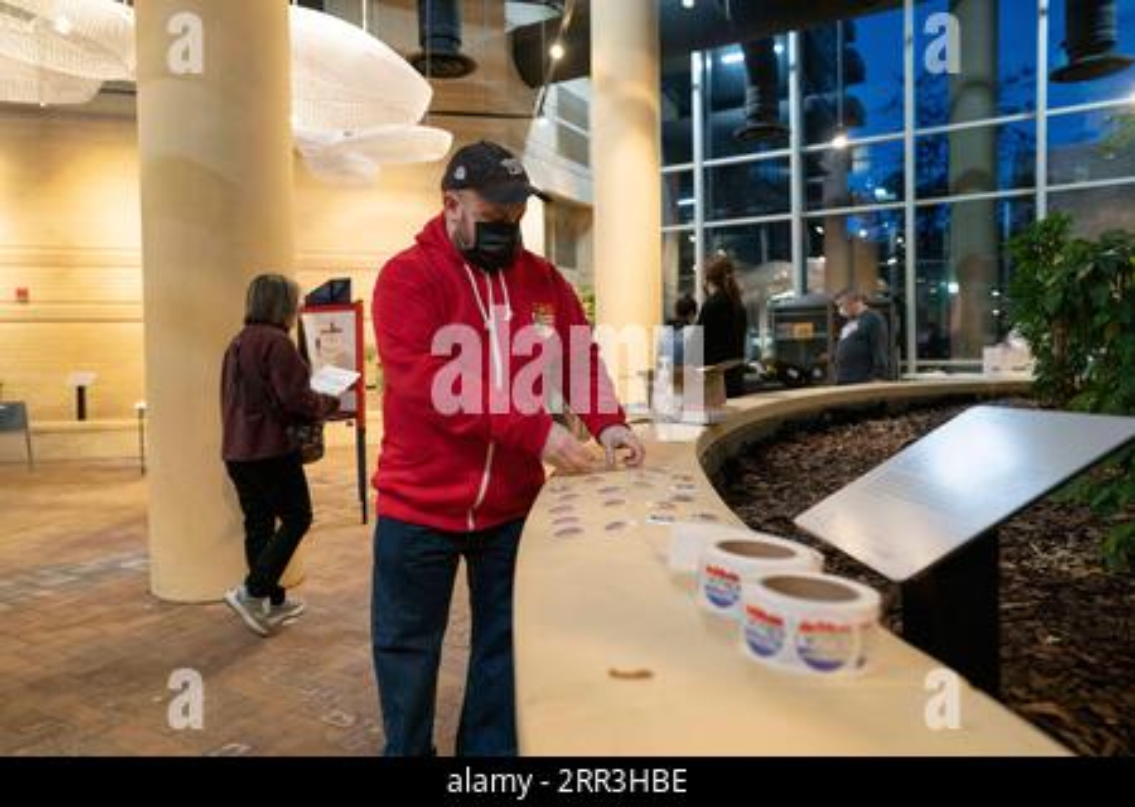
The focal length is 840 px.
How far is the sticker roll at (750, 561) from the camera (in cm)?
114.8
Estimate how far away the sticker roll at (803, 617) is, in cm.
95.3
